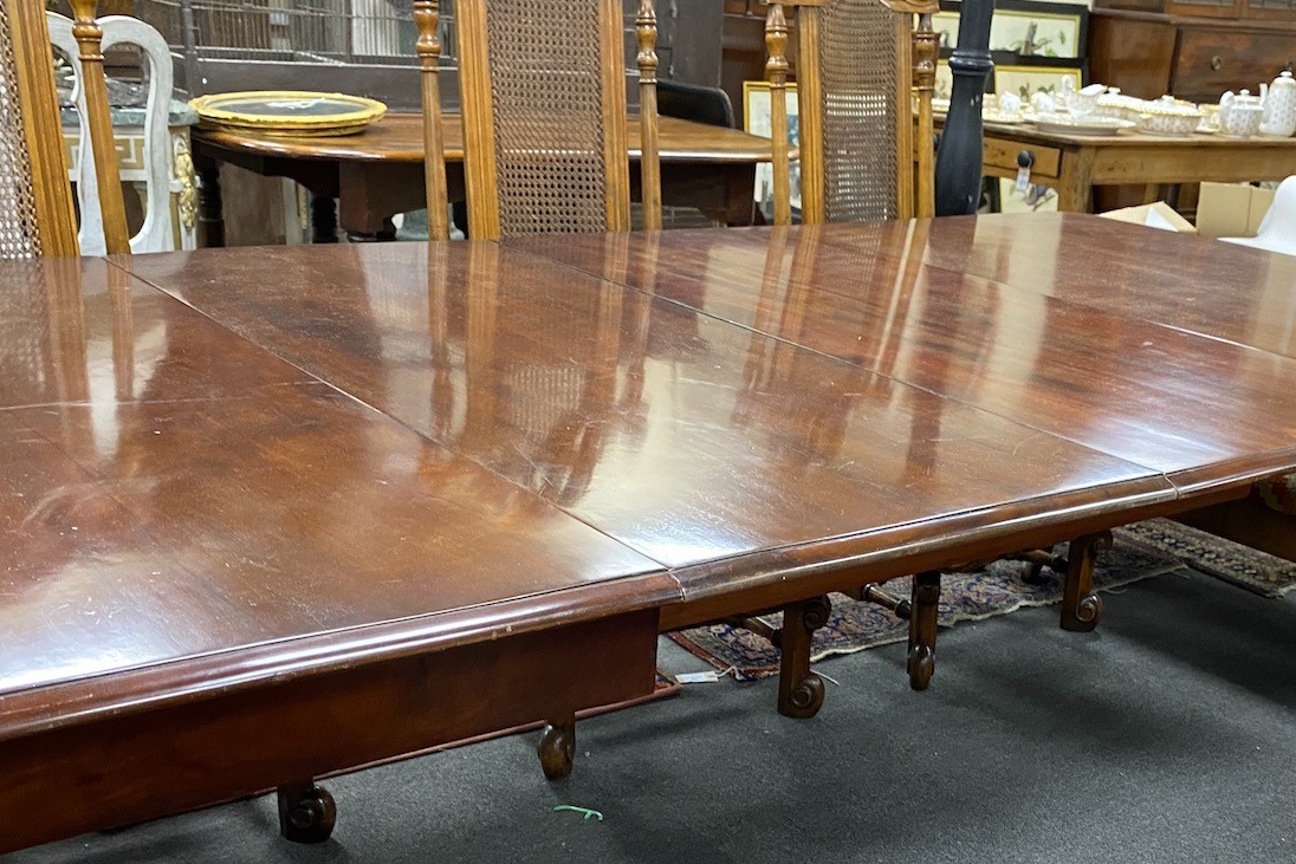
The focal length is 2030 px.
> I want to know how far the surface at [744, 774] is from the fringed rug at [1005, 597]. Use feet. A rough figure will do.
around 3 ft
> Compute the depth of the gilt decorated plate at [289, 112] in camera coordinates. Use feet. A rough figure will do.
around 15 ft
> Depth to the surface at [744, 774], please. Use feet. A rough figure will do.
around 12 ft
> Tell me the distance between the camera and the fringed rug at [1005, 597]. Use feet. A rough figure will do.
around 14 ft
> Please tell me the depth of the surface at [712, 850] as seen from the camera. Use feet. A rough figure will do.
around 11 ft
> Say the depth of the surface at [488, 829]. Use feet. A rough figure will do.
around 11 ft
